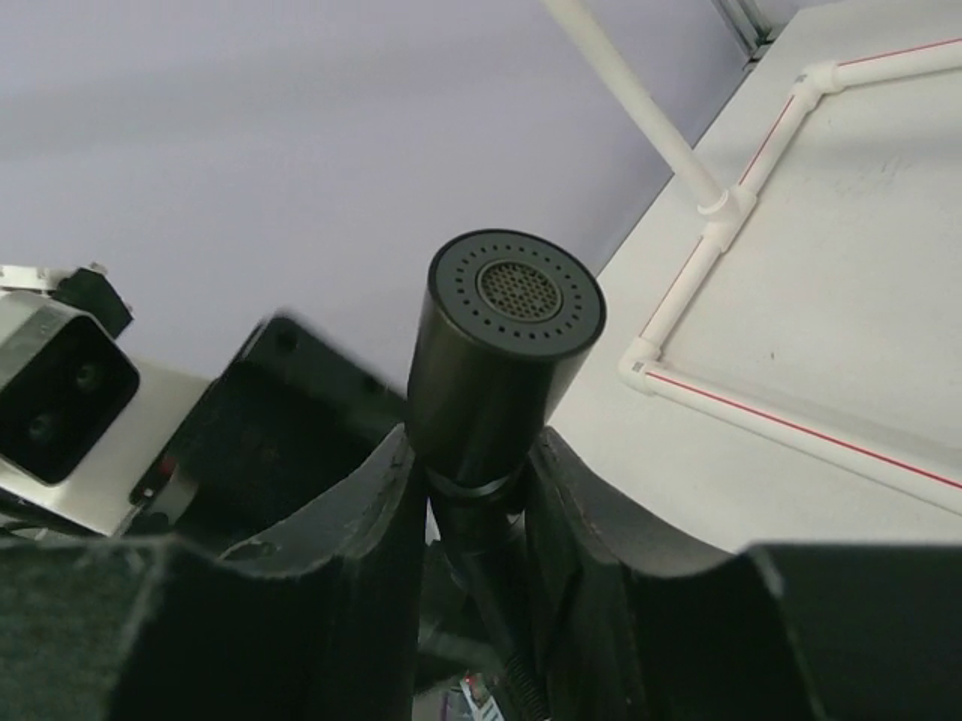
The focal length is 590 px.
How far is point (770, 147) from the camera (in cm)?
61.7
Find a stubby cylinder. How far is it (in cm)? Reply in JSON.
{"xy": [513, 316], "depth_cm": 9.1}
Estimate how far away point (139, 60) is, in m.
0.556
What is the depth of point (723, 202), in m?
0.590
